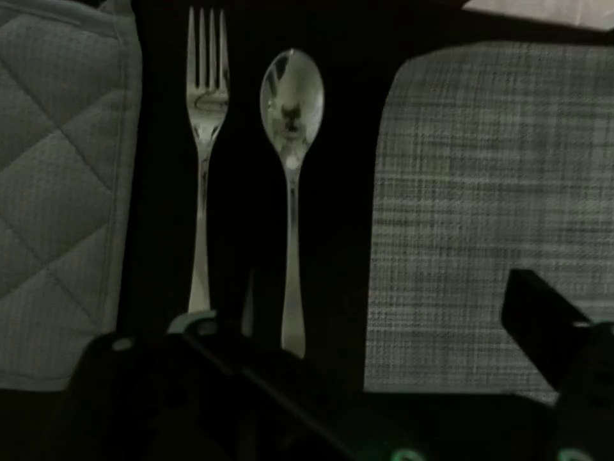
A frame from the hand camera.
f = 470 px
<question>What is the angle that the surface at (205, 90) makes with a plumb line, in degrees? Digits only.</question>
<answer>86</answer>
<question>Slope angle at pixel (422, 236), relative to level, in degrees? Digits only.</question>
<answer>0</answer>
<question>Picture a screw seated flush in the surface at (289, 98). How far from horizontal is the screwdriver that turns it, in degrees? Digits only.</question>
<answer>87</answer>
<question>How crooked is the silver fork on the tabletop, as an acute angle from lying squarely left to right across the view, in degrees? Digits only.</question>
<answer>88</answer>
